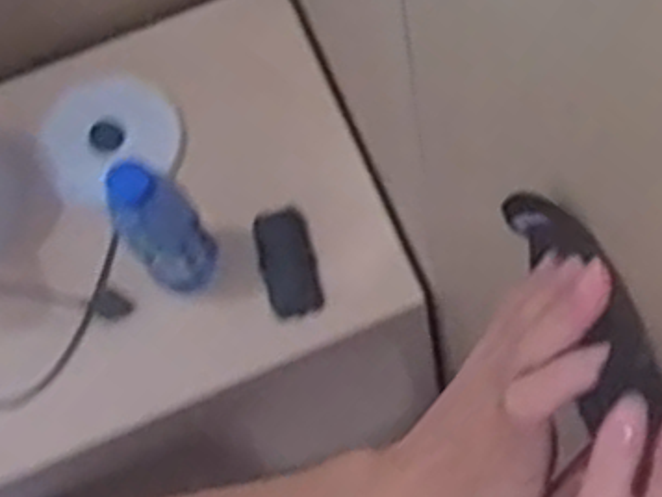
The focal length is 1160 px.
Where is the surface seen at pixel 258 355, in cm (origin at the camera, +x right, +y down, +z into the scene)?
(-6.3, 9.4, 103.1)

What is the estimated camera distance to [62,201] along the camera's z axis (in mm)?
1075

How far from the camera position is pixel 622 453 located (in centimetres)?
36.2

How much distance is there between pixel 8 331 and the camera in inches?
41.00

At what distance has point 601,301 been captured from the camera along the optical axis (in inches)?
14.88

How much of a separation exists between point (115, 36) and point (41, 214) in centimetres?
19.5

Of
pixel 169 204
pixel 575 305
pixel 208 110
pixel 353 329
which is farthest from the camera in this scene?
pixel 208 110

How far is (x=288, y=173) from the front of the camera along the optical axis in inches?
42.56

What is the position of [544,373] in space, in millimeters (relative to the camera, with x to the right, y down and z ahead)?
(73, 43, 395)

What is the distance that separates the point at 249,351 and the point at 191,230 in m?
0.145

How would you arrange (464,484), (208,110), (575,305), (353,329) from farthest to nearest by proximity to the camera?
1. (208,110)
2. (353,329)
3. (464,484)
4. (575,305)

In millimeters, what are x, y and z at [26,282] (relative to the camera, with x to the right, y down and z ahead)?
(-265, 29, 1037)

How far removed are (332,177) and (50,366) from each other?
0.298 m

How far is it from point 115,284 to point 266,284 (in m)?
0.133

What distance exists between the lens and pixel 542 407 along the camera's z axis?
0.394m

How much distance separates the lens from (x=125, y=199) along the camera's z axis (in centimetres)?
89.1

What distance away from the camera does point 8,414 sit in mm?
1035

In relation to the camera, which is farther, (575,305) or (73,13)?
(73,13)

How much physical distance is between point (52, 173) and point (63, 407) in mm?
211

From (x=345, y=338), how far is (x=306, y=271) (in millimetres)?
69

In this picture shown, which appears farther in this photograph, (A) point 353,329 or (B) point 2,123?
(B) point 2,123

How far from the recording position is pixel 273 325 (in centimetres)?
103.1
